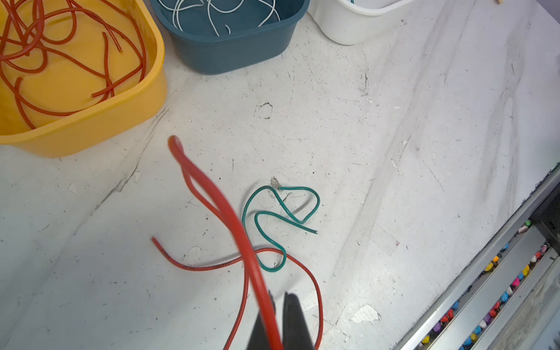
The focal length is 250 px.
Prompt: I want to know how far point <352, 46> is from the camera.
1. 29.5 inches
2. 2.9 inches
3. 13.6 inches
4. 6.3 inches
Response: 3

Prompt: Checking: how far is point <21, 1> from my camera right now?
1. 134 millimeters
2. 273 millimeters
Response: 2

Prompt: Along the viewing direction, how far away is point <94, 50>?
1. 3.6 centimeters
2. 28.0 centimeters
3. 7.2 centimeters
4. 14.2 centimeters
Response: 2

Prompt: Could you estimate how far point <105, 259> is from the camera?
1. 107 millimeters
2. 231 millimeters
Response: 2

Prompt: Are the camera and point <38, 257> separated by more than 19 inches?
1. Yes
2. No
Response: 2

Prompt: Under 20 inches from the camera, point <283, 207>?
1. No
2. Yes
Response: 2

